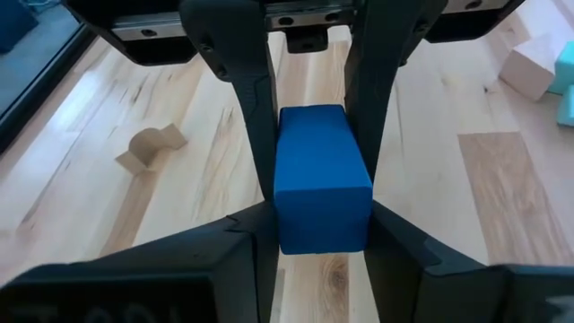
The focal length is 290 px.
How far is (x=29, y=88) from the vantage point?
15.20 inches

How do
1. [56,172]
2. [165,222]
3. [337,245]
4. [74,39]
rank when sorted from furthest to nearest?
[74,39] → [56,172] → [165,222] → [337,245]

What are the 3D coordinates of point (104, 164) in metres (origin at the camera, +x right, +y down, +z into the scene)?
(-0.191, 0.000, 0.297)

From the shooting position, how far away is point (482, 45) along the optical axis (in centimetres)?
29.0

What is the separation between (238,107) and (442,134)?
19.7cm

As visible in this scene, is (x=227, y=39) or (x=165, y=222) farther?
(x=165, y=222)

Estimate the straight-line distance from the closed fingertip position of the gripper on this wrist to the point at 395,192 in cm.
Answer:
12.9

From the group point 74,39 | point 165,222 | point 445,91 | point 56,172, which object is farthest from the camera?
point 74,39

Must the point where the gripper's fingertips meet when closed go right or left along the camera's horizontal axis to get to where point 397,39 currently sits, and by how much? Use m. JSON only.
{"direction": "right", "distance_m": 0.029}

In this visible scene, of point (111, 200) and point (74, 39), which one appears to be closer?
point (111, 200)

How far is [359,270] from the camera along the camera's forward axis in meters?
0.191

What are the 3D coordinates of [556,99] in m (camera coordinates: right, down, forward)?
(0.220, -0.054, 0.237)

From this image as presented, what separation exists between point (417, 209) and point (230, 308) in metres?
0.187

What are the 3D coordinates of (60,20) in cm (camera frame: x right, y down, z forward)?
(-218.0, -137.4, 273.3)

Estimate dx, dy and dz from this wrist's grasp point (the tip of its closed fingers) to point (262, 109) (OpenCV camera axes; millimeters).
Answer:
(-21, -40, 1)

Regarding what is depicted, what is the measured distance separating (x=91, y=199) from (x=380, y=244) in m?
0.287

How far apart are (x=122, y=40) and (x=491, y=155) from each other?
25.1cm

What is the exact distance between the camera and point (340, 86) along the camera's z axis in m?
0.295

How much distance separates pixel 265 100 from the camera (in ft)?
0.360

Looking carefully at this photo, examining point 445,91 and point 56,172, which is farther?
point 56,172

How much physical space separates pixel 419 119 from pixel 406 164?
50 millimetres

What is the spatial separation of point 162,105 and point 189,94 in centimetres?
3.3

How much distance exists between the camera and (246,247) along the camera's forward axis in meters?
0.064

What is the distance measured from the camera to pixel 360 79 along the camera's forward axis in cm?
10.8

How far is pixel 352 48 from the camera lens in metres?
0.116

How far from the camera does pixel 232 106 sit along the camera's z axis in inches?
12.16

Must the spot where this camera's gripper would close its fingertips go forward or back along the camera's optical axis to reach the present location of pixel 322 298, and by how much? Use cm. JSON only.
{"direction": "forward", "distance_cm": 7.7}
